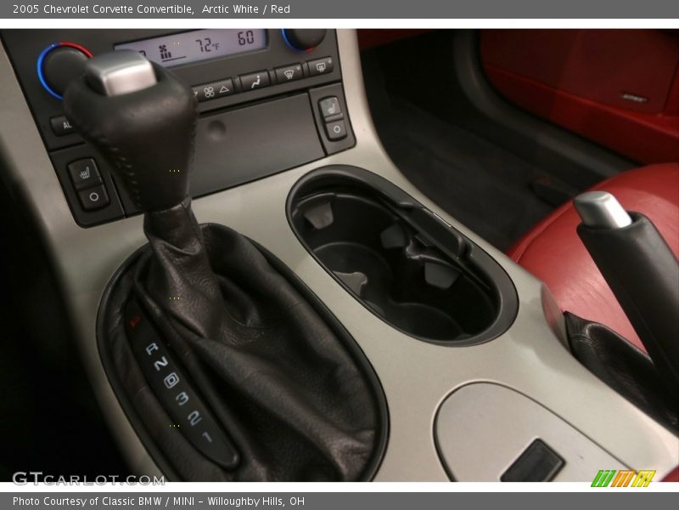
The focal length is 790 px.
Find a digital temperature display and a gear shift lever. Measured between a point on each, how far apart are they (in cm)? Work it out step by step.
Digital temperature display: at (197, 46), depth: about 48.6 cm
Gear shift lever: at (216, 313), depth: about 43.3 cm
Offset across the image: about 16.2 cm
Depth offset = 48.6 - 43.3 = 5.3 cm
Total distance = sqrt(offset across the image^2 + depth offset^2) = sqrt(16.2^2 + 5.3^2) = 17.0 cm
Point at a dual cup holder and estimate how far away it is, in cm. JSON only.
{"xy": [401, 257], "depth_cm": 52.0}
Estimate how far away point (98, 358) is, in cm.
42.9
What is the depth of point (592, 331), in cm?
47.4
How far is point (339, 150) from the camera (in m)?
0.559
